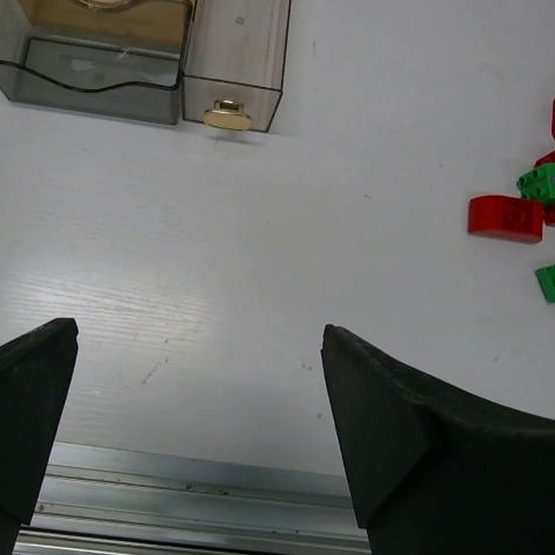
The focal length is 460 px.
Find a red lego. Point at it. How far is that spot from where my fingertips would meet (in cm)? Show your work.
Where the fingertips would meet: pixel (196, 332), depth: about 14.9 cm
Red lego: pixel (498, 216), depth: about 38.3 cm
Ahead = object depth - fingertip depth = 38.3 - 14.9 = 23.4 cm
Right of the fingertips: about 24.8 cm
Down from the fingertips: about -7.2 cm
Straight-line distance = sqrt(ahead^2 + right^2 + down^2) = sqrt(23.4^2 + 24.8^2 + (-7.2)^2) = 34.8 cm
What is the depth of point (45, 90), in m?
0.371
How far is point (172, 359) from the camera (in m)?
0.372
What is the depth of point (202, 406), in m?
0.368
